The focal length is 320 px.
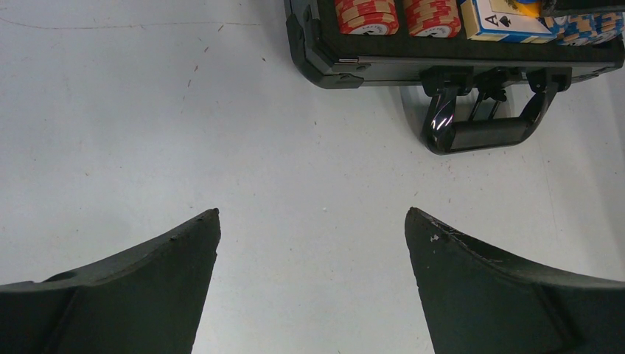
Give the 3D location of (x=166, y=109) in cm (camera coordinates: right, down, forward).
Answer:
(-9.2, -4.2, 19.7)

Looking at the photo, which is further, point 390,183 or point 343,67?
point 390,183

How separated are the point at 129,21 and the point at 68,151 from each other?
0.09 meters

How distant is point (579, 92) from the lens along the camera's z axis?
0.36 metres

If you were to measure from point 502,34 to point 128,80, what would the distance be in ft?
0.85

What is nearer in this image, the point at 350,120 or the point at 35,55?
the point at 35,55

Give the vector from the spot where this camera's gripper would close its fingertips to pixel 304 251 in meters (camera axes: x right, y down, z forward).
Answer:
(-0.006, 0.032, 0.070)

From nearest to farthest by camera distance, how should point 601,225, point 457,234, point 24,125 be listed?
point 457,234 < point 24,125 < point 601,225

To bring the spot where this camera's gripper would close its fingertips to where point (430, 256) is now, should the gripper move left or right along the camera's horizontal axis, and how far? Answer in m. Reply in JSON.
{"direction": "right", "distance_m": 0.044}

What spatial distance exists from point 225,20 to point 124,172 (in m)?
0.12

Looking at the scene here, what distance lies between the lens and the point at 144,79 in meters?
0.19

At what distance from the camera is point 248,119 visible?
0.21 metres

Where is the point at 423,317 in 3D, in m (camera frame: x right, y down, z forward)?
(0.086, 0.111, 0.250)

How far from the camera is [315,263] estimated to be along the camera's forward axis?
0.22 meters

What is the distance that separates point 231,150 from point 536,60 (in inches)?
9.84

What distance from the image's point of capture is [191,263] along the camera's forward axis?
11.5cm

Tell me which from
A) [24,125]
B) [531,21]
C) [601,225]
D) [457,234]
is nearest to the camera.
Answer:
[457,234]

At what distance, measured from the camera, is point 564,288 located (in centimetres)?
5.5

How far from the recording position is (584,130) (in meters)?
0.36

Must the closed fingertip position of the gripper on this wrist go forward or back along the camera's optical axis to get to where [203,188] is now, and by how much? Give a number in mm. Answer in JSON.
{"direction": "forward", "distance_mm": 50}

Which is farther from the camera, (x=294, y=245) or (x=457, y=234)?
(x=294, y=245)

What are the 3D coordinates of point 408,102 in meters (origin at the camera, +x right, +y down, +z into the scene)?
(0.080, -0.063, 0.269)

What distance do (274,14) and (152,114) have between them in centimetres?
11.4

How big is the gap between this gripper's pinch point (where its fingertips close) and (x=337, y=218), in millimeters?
85

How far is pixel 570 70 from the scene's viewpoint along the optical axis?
0.27 meters

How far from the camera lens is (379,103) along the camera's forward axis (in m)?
0.26
